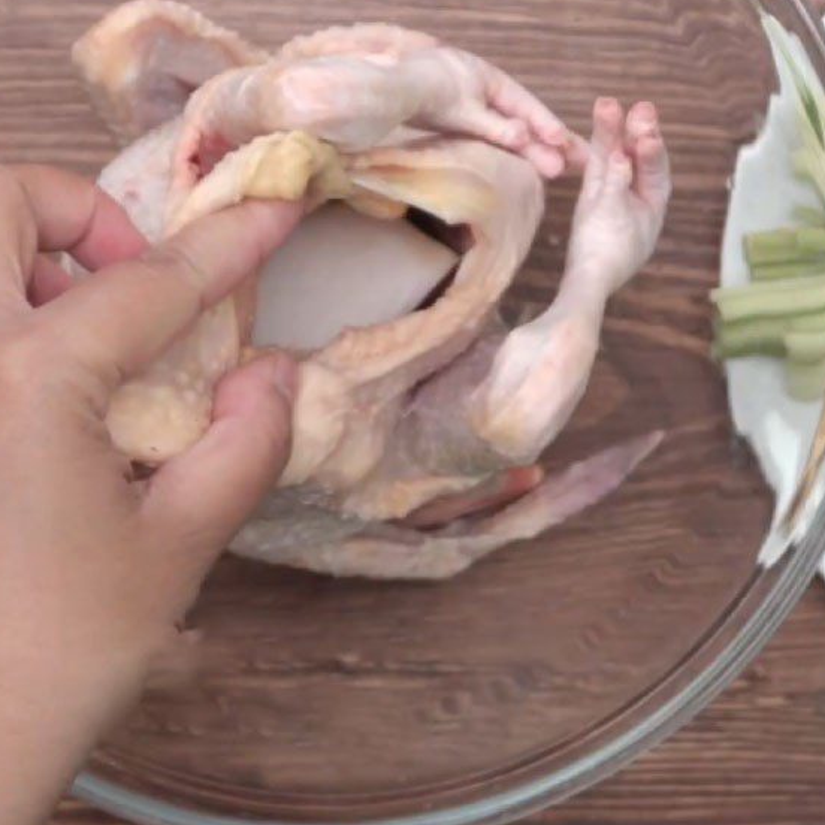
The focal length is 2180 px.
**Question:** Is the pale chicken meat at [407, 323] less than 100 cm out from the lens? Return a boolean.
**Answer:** true

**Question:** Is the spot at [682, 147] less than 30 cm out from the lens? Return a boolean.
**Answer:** false

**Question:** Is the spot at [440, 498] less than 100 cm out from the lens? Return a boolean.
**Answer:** true

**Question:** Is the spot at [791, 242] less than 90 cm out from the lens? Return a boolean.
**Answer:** true

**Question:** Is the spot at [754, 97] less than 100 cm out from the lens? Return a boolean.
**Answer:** true

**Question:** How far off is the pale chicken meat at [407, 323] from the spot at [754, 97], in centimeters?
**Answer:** 12.7

